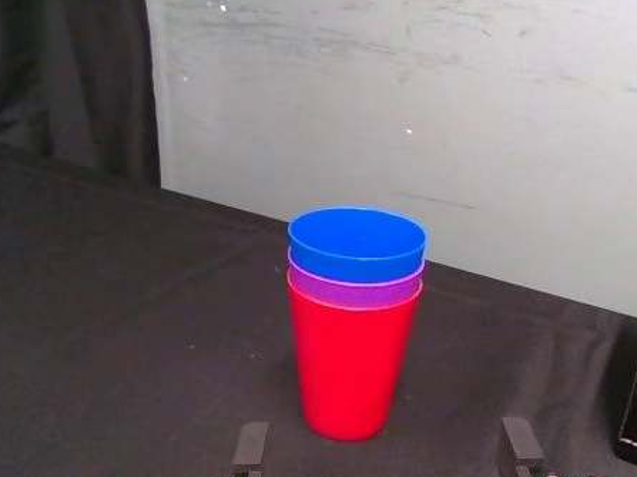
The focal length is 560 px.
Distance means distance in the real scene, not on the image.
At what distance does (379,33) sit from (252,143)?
273 mm

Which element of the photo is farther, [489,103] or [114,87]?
[114,87]

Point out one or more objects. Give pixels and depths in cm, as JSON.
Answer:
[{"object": "red cup", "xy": [355, 370], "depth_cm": 25.4}]

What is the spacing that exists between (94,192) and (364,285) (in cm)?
45.7

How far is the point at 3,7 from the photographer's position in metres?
0.818

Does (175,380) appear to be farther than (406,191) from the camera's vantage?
No

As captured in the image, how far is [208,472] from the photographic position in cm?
25.5

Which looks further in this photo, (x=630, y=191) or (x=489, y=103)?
(x=489, y=103)

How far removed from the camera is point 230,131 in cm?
92.7

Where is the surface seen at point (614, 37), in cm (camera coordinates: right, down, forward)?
(32.6, -22.1, 60.7)

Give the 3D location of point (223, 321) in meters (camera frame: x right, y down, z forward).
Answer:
(-0.064, 0.056, 0.380)

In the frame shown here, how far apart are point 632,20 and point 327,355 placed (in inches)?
21.89

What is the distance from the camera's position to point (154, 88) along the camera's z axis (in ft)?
3.210

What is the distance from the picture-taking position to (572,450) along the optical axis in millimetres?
274

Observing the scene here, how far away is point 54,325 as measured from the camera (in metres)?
0.367

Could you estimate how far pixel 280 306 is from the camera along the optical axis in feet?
1.310

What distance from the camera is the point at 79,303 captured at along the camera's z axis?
15.48 inches

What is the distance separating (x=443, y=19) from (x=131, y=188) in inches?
16.76
